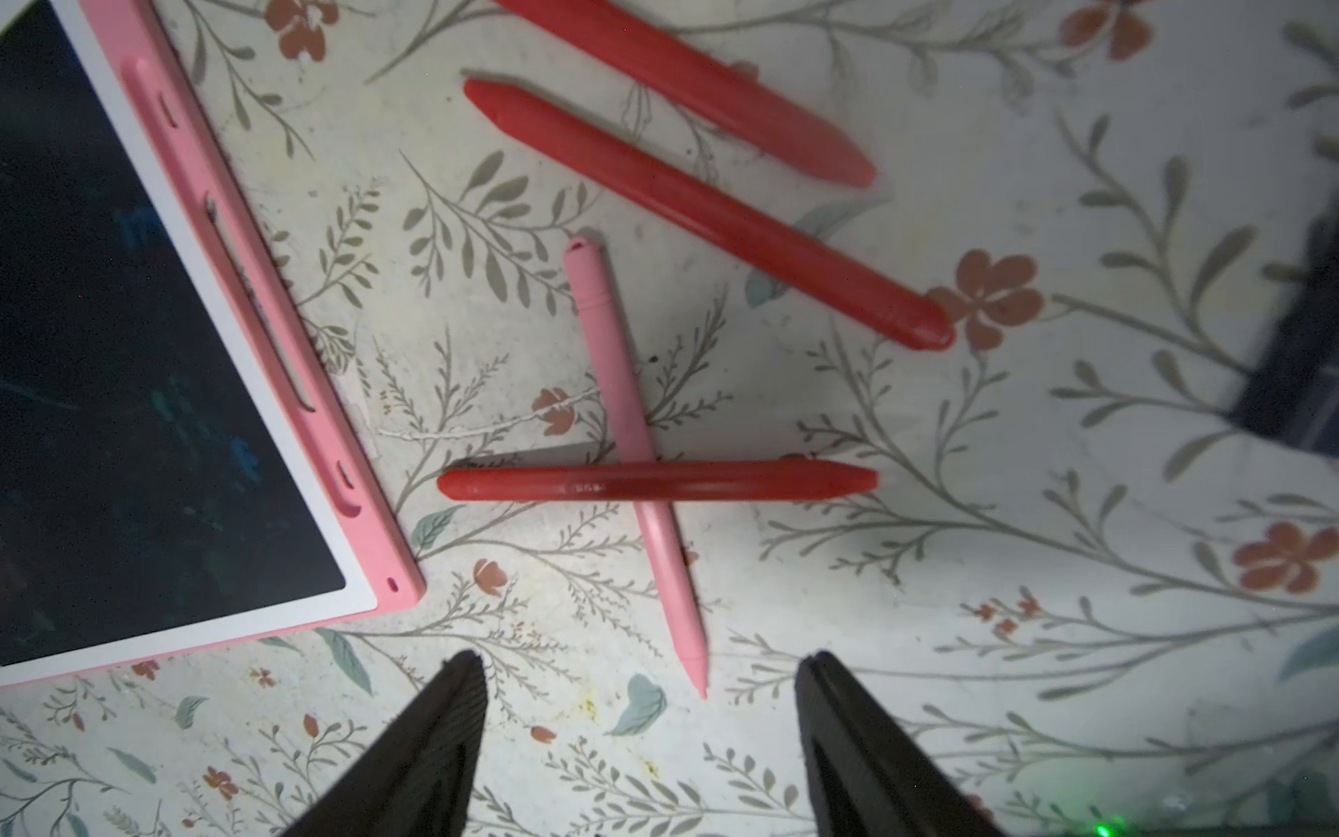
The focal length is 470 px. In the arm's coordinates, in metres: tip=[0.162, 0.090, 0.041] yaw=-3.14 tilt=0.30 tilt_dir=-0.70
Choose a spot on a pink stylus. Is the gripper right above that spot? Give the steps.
Pink stylus: at (625, 409)
Where the gripper would land: (680, 581)
Offset right in the picture ≈ -0.014 m
Offset up in the picture ≈ 0.043 m
Picture right, in the arm's axes = (cos(yaw), sin(yaw)) = (cos(-3.14), sin(-3.14)) = (-1.000, -0.002)
Picture up, in the arm's axes = (-sin(yaw), cos(yaw)) = (0.002, -1.000)
Move = offset right · picture right + offset up · picture up = -0.014 · (-1.000, -0.002) + 0.043 · (0.002, -1.000) = (0.014, -0.043) m
Target = tip + move = (0.162, 0.090) + (0.014, -0.043) = (0.176, 0.047) m
Length of the move = √(0.014² + (-0.043)²) = 0.045 m
Lined up (within 0.02 m)? 0.045 ≥ 0.02, so no
